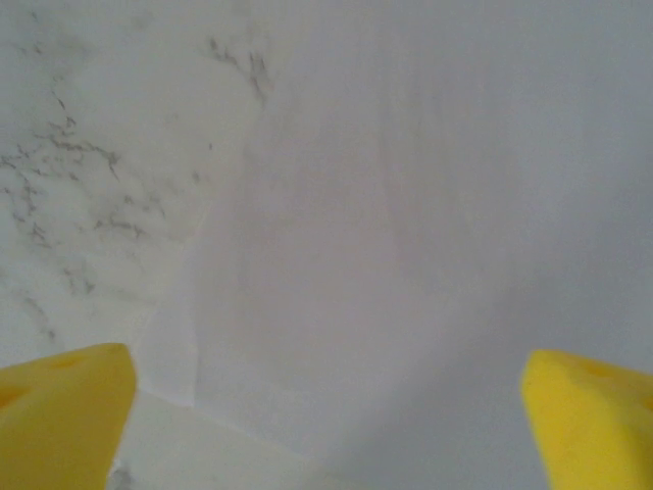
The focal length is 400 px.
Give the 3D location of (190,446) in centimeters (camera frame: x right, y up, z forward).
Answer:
(-5.6, -8.4, 16.4)

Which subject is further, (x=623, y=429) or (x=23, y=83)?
(x=23, y=83)

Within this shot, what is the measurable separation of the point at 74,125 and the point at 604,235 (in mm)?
256

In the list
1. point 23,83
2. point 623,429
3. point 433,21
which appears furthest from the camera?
point 433,21

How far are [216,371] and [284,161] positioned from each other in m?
0.10

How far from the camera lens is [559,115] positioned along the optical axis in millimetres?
205

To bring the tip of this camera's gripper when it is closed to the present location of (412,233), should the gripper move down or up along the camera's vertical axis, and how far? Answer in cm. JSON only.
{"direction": "up", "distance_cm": 3.4}

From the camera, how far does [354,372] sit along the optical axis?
177mm

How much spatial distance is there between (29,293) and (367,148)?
15.8 centimetres

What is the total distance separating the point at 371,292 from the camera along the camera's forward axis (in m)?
0.18

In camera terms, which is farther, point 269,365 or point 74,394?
point 269,365

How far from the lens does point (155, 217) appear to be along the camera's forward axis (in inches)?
6.75

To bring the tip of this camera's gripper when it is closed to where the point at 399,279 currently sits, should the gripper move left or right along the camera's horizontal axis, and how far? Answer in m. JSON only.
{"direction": "right", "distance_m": 0.033}

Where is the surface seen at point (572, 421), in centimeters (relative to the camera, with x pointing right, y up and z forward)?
(4.8, -3.5, 7.7)

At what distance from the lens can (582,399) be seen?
7.4cm

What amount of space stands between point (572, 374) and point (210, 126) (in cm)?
16.2

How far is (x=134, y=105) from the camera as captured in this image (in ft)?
0.57

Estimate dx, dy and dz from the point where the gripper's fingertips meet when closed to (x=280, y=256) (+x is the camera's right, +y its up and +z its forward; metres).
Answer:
(-0.021, 0.024, 0.082)

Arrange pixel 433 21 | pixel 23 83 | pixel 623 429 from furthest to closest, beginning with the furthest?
pixel 433 21, pixel 23 83, pixel 623 429

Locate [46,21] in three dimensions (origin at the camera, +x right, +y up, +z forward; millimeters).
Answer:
(-122, 97, 173)

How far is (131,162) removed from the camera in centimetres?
17.2

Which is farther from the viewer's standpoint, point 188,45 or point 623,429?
point 188,45

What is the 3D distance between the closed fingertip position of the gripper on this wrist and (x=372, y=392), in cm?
9.2

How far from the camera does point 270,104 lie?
183mm

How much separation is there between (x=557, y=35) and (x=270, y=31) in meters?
0.15

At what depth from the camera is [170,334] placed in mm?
168

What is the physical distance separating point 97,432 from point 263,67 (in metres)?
0.16
